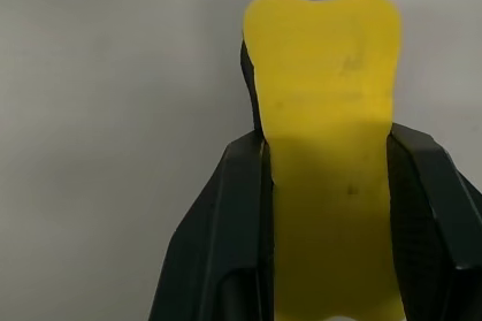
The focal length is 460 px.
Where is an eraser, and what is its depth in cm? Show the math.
Pixel: (327, 127)
Edge pixels: (320, 2), (325, 319)
Span in pixels = sqrt((325 - 320)^2 + (319 - 2)^2) = 317 px
Real span: about 6.2 cm
Depth = focal length * real span / span in pixels = 460 * 6.2 / 317 = 9.0 cm
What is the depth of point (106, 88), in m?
0.104
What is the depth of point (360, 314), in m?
0.086
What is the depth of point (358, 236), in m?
0.086
